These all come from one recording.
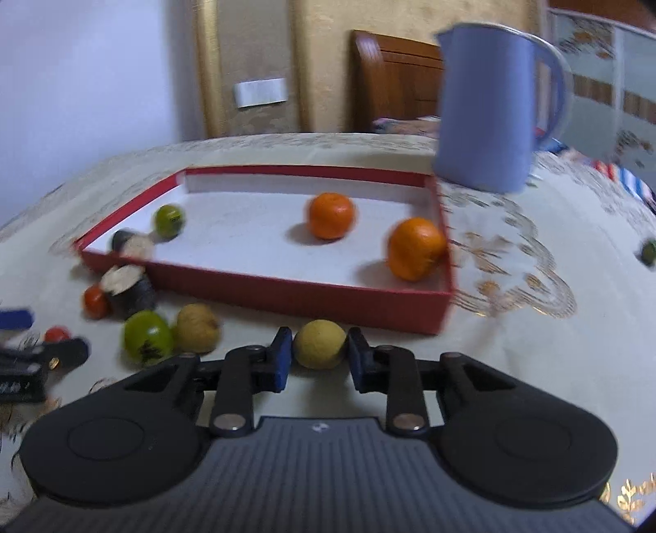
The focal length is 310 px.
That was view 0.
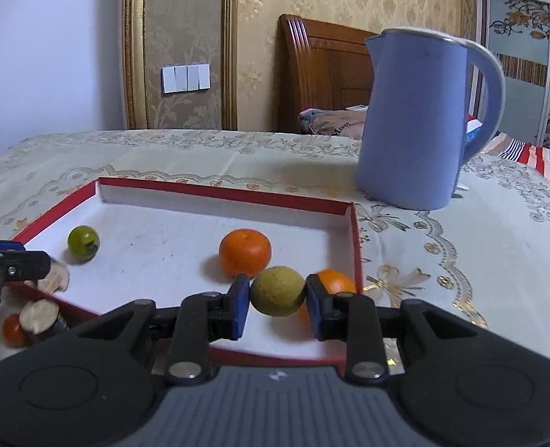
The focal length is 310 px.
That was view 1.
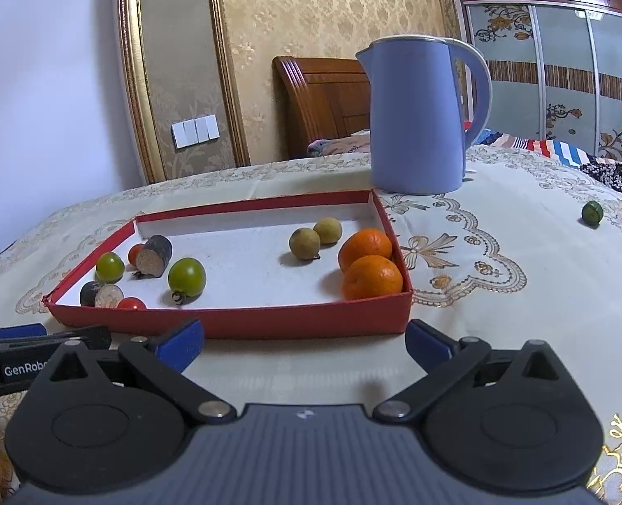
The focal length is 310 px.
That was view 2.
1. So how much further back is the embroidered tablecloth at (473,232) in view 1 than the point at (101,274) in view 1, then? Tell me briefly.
Close to 75 mm.
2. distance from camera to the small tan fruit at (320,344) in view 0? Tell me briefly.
Somewhere near 133 mm.
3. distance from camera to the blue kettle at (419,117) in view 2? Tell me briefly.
372 mm or so.
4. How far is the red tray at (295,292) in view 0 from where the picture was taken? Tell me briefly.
Somewhere near 173 mm.
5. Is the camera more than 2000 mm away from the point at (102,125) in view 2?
no
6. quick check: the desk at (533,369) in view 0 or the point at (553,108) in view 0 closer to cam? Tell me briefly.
Looks like the desk at (533,369) in view 0.
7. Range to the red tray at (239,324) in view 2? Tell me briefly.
It's about 192 mm away.
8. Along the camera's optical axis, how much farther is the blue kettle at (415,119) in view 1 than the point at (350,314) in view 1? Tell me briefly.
The gap is 252 mm.
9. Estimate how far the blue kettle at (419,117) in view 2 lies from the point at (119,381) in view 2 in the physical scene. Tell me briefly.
Approximately 426 mm.
